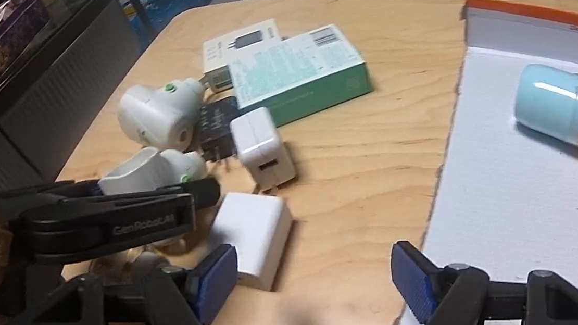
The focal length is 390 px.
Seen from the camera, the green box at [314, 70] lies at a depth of 28.8cm.
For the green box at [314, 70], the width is 9.9cm.
